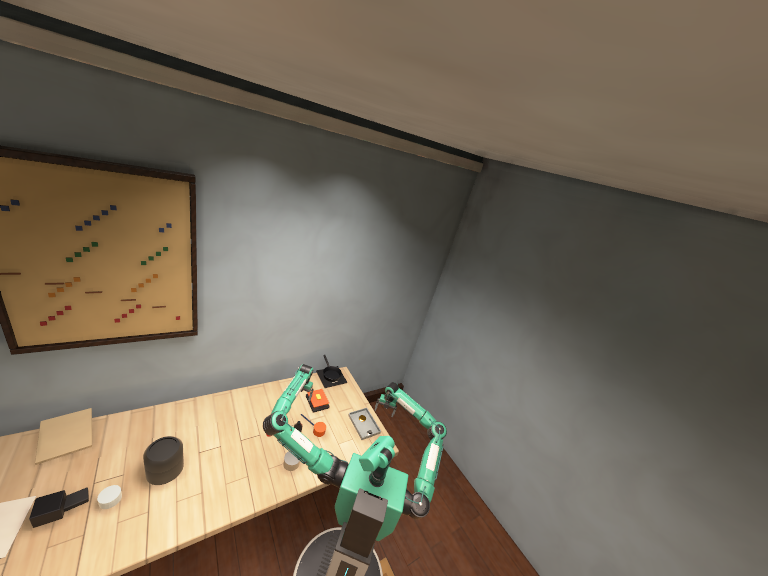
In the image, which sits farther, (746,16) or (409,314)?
(409,314)

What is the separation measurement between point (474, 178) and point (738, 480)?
2.547m

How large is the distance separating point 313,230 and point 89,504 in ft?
6.364

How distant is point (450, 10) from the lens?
0.276 m

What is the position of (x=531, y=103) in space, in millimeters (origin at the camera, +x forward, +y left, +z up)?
(512, -250, 313)

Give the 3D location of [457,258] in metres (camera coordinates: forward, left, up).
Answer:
(3.023, -0.737, 0.296)

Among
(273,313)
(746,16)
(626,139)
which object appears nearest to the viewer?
(746,16)

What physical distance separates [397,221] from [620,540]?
2702mm

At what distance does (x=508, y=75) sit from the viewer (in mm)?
406

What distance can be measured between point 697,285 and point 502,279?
118.9 cm

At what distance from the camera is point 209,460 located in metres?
1.859

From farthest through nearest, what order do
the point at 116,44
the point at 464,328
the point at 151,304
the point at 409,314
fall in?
the point at 409,314 → the point at 464,328 → the point at 151,304 → the point at 116,44

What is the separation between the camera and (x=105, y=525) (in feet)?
4.848

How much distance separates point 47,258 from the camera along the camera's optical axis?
1.526 meters

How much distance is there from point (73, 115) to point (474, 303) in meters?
2.873

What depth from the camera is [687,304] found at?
1665 mm

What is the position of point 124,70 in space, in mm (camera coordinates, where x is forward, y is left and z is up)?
(1344, 1156, 969)

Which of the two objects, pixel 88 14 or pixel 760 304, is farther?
pixel 760 304

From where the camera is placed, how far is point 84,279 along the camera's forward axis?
1.645 meters

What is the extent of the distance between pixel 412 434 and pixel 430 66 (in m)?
3.486

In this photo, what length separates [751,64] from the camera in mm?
231

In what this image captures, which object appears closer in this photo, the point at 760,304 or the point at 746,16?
the point at 746,16

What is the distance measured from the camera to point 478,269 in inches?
110.89
